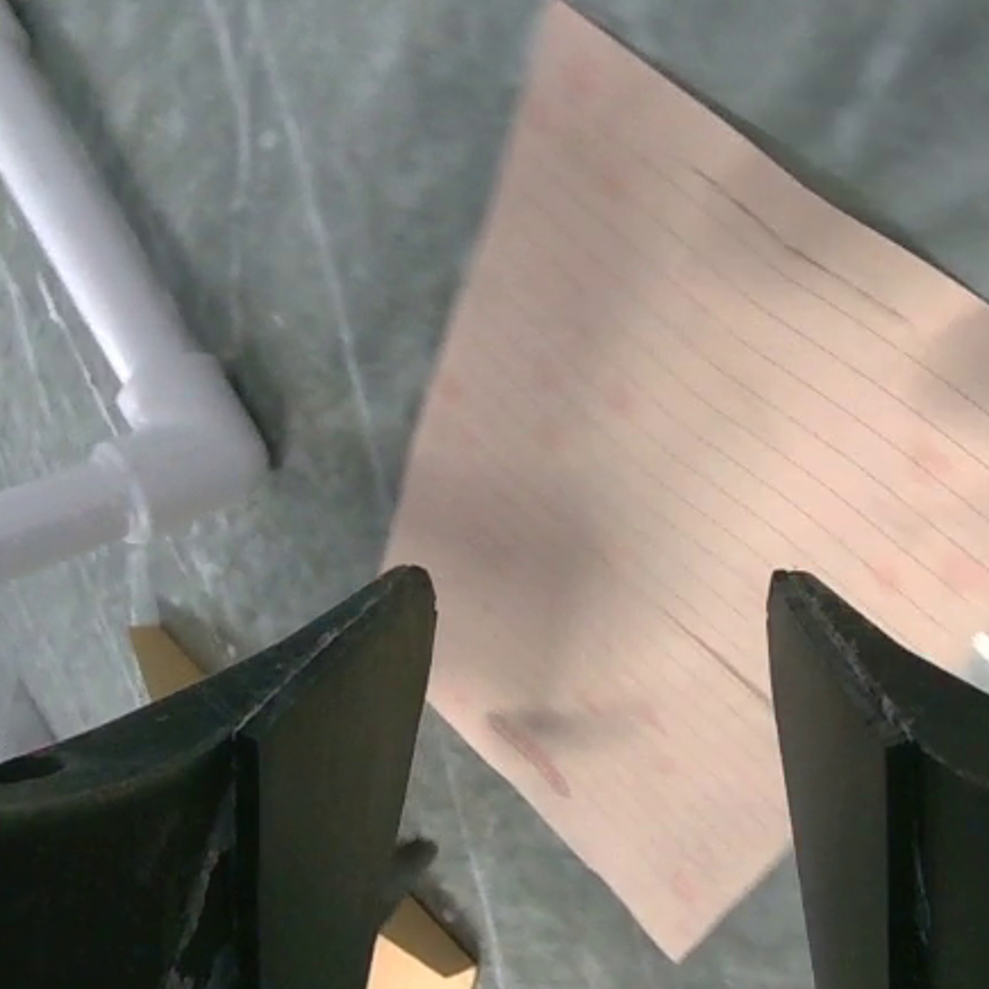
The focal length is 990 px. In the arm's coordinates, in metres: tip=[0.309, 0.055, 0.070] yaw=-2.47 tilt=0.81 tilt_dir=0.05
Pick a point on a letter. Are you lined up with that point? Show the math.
Letter: pixel (751, 496)
Where the gripper would land, going straight down: (816, 461)
Gap right in the image ≈ -0.015 m
Gap up in the image ≈ -0.012 m
Image right, in the arm's axes = (cos(yaw), sin(yaw)) = (cos(-2.47), sin(-2.47)) = (-0.783, -0.622)
Image up, in the arm's axes = (-sin(yaw), cos(yaw)) = (0.622, -0.783)
Move = gap right × image right + gap up × image up = -0.015 × (-0.783, -0.622) + (-0.012) × (0.622, -0.783) = (0.004, 0.019) m
New position = tip + move = (0.309, 0.055) + (0.004, 0.019) = (0.313, 0.074) m
Length of the move = √(0.004² + 0.019²) = 0.019 m
Lined up (within 0.02 m)? 0.019 < 0.02, so yes
